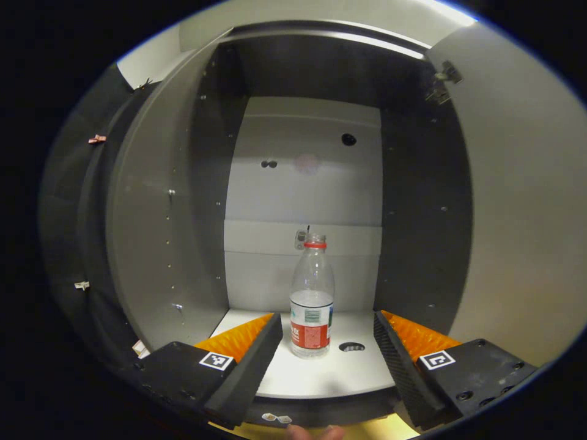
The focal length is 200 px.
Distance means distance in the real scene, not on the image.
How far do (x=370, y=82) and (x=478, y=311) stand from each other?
0.511m

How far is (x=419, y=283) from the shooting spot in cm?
24.9

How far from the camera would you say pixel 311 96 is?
43.3 centimetres

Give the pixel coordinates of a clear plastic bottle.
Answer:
(311, 299)

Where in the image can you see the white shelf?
[334, 376]

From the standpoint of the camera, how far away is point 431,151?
23.2cm

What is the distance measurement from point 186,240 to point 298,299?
184 mm

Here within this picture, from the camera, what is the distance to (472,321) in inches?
4.59

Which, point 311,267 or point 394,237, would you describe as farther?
point 394,237

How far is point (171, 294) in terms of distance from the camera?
0.652ft

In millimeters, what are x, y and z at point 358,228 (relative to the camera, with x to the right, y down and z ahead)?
(145, 23, 423)

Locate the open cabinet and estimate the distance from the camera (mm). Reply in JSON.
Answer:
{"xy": [194, 201], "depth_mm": 276}

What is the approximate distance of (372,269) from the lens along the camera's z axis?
16.63 inches

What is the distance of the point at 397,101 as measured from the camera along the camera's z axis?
0.328 m

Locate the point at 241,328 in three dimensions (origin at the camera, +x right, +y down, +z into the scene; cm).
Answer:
(-4.0, 8.5, 11.5)

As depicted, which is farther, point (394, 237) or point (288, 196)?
point (288, 196)

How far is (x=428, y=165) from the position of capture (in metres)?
0.244

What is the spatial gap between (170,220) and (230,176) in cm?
24.3

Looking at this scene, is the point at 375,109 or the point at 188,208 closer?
the point at 188,208

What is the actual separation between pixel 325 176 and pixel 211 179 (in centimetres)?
24.8
